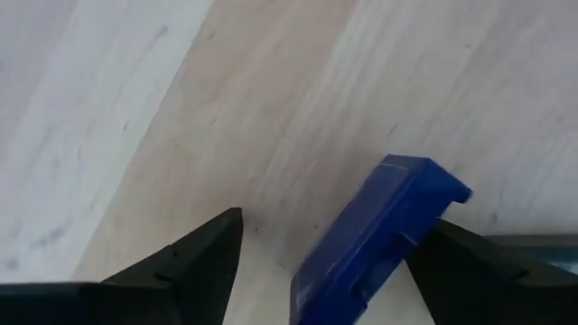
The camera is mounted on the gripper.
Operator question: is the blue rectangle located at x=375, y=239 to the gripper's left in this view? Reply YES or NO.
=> NO
